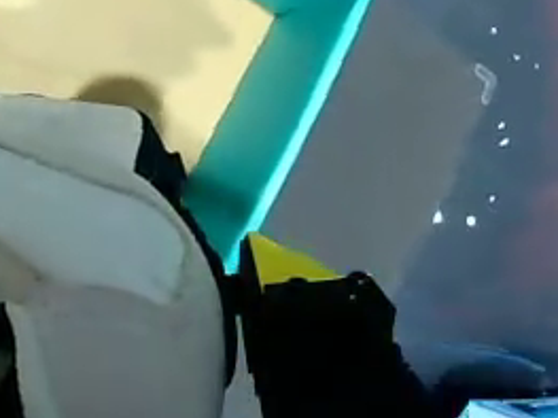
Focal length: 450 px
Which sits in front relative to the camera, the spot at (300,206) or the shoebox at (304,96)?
shoebox at (304,96)
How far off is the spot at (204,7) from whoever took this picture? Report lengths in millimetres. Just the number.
330
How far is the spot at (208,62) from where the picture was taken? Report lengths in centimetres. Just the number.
34.6
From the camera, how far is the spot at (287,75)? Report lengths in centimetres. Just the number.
28.4
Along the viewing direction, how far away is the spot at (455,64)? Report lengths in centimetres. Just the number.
45.7
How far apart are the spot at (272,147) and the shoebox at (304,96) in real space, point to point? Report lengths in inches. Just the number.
1.4
